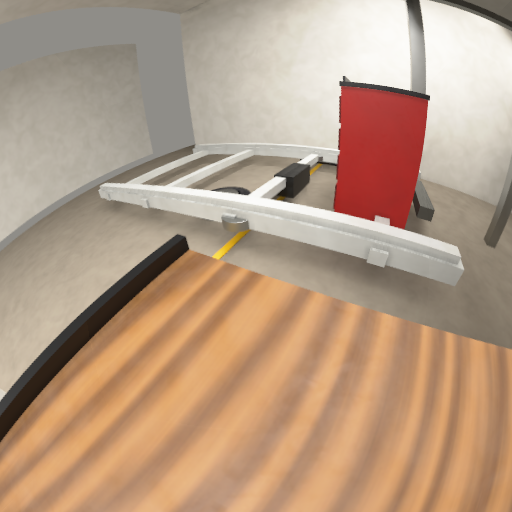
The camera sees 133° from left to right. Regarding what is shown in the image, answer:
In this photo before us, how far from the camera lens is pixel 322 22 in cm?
225.0

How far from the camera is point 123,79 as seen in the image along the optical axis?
15.093 ft

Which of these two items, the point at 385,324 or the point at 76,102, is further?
the point at 76,102

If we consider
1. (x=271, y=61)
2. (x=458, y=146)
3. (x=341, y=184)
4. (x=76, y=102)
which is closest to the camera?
(x=341, y=184)

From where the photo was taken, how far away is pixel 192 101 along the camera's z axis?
4.602 metres

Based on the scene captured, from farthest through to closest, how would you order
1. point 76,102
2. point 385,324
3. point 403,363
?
1. point 76,102
2. point 385,324
3. point 403,363

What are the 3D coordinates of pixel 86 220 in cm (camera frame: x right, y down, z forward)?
(-263.1, -55.1, 269.6)

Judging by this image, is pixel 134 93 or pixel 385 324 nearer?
pixel 385 324

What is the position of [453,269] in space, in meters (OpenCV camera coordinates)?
(1.204, 0.082, 0.965)

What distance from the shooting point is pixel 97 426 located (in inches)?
4.98

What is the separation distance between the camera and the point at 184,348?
0.204 m

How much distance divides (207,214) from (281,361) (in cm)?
173.9

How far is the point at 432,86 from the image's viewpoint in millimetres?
2072

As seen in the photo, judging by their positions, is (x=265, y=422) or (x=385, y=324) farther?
(x=385, y=324)

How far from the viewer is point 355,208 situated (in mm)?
1596

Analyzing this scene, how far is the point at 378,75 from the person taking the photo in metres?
2.502

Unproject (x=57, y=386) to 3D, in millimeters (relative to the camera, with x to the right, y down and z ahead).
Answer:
(-231, 152, 150)

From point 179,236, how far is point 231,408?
0.254m

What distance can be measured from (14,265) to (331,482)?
13.889 ft

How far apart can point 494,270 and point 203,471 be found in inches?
103.42

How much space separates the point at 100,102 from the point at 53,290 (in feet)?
20.963

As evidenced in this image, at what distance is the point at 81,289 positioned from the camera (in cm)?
149.7

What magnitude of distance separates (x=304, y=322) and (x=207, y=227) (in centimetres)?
197.8
